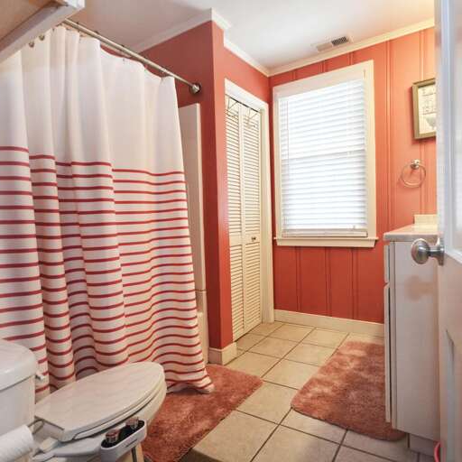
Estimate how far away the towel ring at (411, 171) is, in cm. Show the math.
Opposite edges: (413, 159), (413, 188)
Actual span: about 22.6 cm
Span in the image = 188 - 159 = 29 px
Focal length: about 290 px
Depth = focal length * actual span / span in the image = 290 * 22.6 / 29 = 226.0 cm
